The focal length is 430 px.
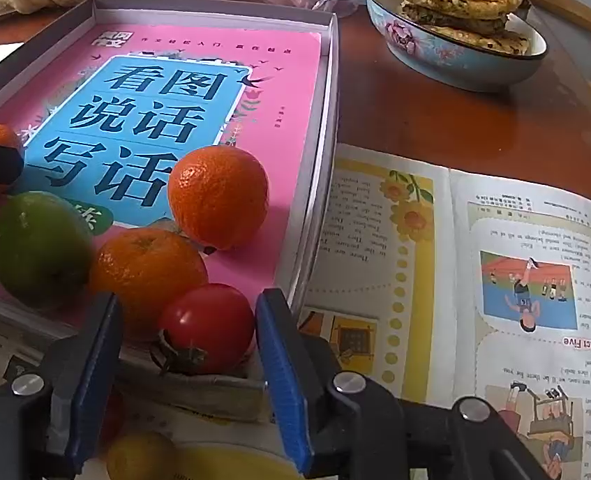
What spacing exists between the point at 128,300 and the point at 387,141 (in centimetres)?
20.0

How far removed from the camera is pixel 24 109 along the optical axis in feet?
0.779

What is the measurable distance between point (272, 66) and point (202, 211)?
0.184m

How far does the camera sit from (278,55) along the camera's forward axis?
0.313 m

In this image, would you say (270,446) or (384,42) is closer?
(270,446)

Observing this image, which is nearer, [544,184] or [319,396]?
[319,396]

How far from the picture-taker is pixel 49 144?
217 mm

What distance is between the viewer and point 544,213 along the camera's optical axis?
23.8 centimetres

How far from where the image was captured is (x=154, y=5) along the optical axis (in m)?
0.323

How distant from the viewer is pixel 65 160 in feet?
0.690

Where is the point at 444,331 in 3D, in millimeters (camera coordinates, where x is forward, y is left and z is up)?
(184, -69, -42)

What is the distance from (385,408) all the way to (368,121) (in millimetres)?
237

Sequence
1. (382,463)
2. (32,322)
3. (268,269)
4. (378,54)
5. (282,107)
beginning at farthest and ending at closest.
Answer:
(378,54) → (282,107) → (268,269) → (32,322) → (382,463)

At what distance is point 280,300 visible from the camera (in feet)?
0.378

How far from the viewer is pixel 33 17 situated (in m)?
0.379

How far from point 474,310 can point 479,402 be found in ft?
0.408

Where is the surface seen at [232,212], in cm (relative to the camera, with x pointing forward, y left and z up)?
(16.3, 2.4, 1.0)

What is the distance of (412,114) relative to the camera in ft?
0.977

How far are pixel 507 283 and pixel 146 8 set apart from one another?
0.352 m

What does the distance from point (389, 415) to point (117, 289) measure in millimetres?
94

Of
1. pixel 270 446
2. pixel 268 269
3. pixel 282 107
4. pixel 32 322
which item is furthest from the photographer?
pixel 282 107

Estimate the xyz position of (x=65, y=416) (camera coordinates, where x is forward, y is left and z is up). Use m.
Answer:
(0.066, 0.040, -0.034)
